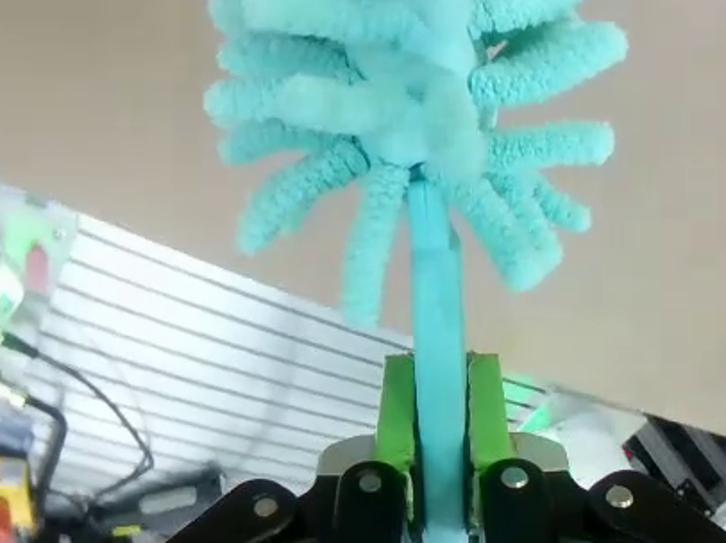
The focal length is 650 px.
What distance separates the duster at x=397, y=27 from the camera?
approximately 9.3 centimetres
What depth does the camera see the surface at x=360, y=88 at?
approximately 9.9 centimetres
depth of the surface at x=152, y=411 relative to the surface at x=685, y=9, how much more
approximately 30.6 centimetres
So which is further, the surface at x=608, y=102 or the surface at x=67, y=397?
the surface at x=67, y=397
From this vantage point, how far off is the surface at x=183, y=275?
approximately 55.4 centimetres
